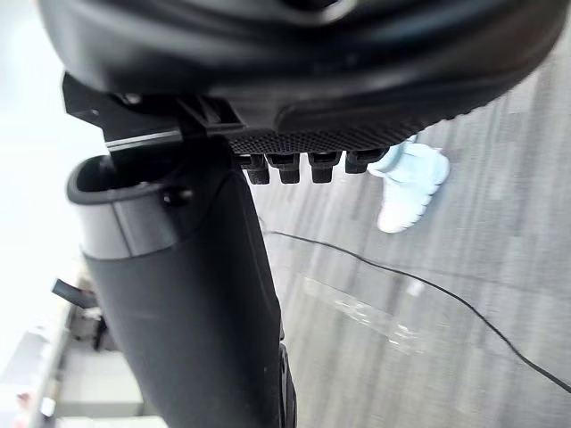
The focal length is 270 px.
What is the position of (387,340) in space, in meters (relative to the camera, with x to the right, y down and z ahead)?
(0.251, 0.319, 0.702)

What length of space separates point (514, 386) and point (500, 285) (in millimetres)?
184

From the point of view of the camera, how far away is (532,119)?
1.993 feet

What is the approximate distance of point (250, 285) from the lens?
0.211ft

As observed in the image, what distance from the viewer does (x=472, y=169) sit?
0.676 meters

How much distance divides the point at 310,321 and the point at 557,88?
0.906 m

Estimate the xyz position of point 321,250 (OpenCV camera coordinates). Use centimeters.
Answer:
(11.4, 12.2, 101.7)

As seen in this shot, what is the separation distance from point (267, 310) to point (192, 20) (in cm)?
6.3

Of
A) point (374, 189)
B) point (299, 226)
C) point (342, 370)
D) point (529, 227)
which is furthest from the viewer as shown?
point (299, 226)

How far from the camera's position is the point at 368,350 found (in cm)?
73.4

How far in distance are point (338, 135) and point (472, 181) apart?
2.441 feet

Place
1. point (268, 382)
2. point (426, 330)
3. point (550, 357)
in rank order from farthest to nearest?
point (426, 330)
point (550, 357)
point (268, 382)

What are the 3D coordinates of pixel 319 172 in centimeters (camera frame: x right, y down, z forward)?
(1.3, -2.1, 12.5)

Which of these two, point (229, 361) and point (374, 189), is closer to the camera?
point (229, 361)

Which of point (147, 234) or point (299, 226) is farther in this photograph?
point (299, 226)

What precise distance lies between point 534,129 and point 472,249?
0.301m

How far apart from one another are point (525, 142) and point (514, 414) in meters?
0.556

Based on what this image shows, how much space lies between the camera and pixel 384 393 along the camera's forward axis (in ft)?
2.176

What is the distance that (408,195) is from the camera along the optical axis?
737 millimetres

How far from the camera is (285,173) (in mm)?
125

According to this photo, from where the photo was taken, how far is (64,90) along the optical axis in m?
0.045

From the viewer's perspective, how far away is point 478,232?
0.618m

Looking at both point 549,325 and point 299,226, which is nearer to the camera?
point 549,325
